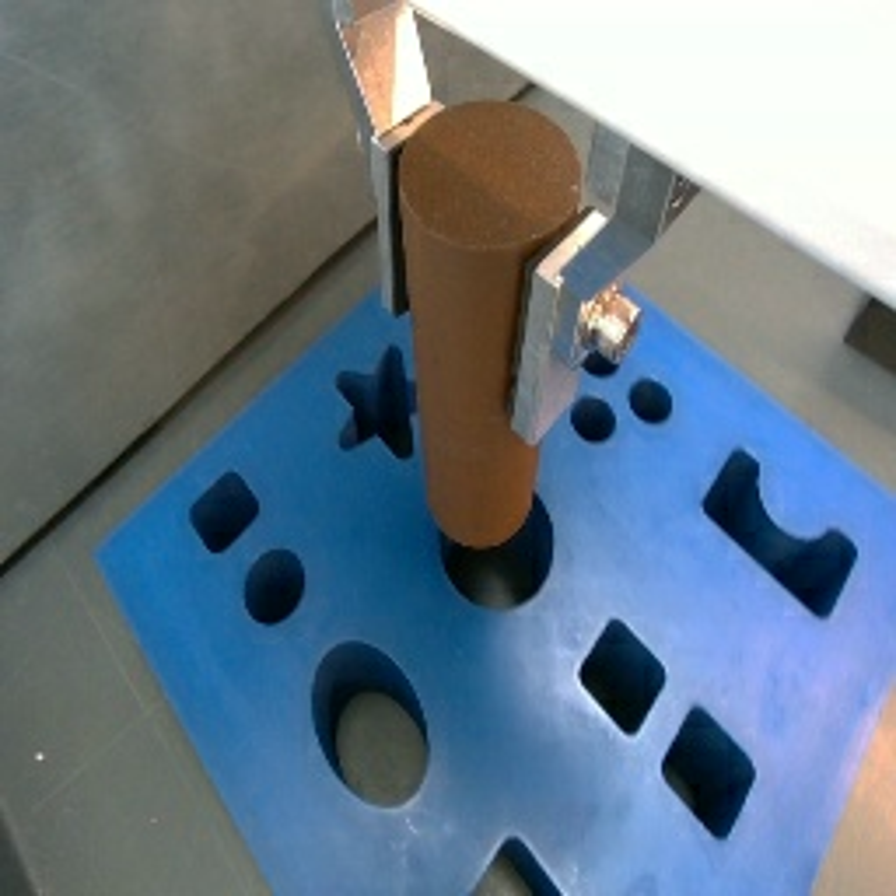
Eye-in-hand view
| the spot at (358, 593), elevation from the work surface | 4.9 centimetres |
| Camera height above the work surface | 23.3 centimetres |
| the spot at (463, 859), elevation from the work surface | 4.9 centimetres |
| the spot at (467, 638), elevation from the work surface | 4.9 centimetres |
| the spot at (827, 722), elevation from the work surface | 4.9 centimetres |
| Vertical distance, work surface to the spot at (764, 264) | 0.0 centimetres |
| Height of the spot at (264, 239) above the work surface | 2.6 centimetres |
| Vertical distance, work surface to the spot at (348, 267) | 0.0 centimetres |
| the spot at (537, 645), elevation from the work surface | 4.9 centimetres |
